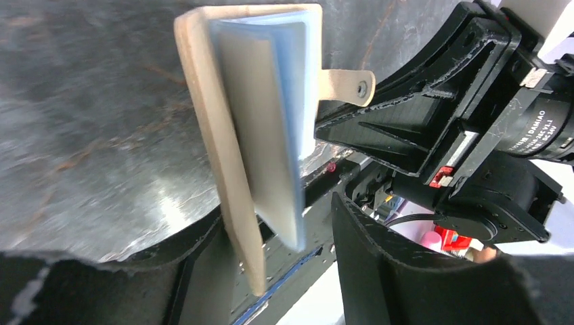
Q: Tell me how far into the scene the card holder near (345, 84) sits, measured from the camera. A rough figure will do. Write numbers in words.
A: nineteen centimetres
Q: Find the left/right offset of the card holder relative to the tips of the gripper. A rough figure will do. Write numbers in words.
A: right: four centimetres
